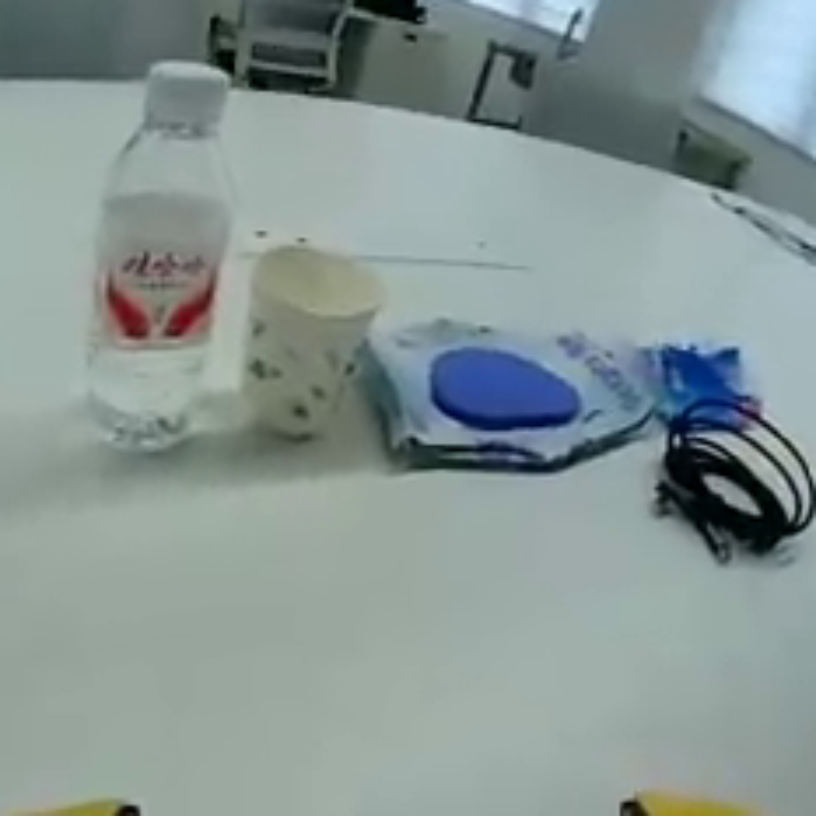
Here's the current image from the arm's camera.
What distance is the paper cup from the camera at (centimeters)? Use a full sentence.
The paper cup has a depth from the camera of 32.9 cm.
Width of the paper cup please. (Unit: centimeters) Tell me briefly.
The estimated width of the paper cup is 5.4 cm.
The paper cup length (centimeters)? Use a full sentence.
Based on the photo, the length of the paper cup is estimated at 9.5 cm.
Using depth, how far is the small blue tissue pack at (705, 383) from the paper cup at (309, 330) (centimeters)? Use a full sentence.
A straight line from the small blue tissue pack to the paper cup would be 37.0 cm long.
